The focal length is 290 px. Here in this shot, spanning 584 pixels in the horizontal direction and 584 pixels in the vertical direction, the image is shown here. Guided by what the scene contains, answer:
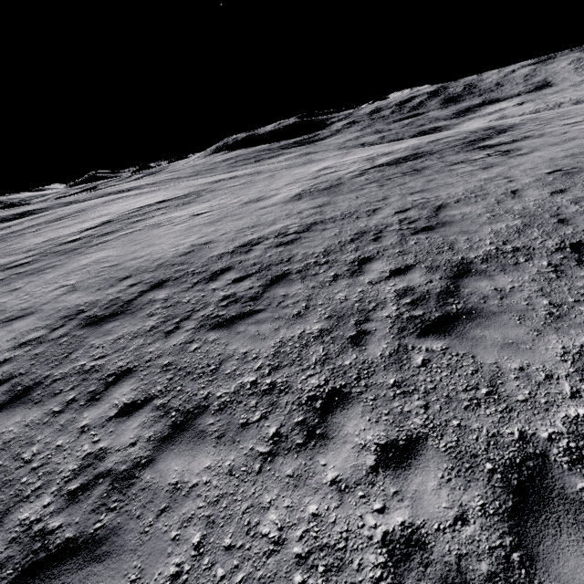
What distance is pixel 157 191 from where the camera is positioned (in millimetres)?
40969

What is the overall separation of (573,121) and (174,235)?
81.2ft

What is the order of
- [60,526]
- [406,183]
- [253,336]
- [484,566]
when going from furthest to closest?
[406,183], [253,336], [60,526], [484,566]

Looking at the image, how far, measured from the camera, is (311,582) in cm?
253

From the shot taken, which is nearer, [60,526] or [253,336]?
[60,526]

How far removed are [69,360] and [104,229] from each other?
18.6 meters

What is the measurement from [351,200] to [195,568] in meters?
12.2

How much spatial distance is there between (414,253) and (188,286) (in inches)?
243

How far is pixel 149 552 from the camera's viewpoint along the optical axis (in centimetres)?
300

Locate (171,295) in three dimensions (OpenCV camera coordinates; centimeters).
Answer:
(-339, 9, 820)

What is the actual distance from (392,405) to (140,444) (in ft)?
11.6

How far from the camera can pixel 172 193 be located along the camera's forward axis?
32750 mm

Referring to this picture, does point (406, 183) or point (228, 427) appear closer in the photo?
point (228, 427)

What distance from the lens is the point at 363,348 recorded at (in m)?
4.75

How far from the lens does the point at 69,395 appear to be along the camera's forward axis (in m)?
5.45

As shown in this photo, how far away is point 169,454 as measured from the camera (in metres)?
3.91

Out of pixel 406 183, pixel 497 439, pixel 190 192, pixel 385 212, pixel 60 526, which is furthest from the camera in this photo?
pixel 190 192

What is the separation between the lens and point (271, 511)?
10.1ft

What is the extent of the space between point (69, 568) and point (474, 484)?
4.23m

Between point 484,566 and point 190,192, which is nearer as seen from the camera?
point 484,566

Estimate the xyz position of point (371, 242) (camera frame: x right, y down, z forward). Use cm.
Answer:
(222, -138, 810)

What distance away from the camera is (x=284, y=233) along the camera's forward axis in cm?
1056

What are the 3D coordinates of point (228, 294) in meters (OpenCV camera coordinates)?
(-1.61, 0.06, 7.43)
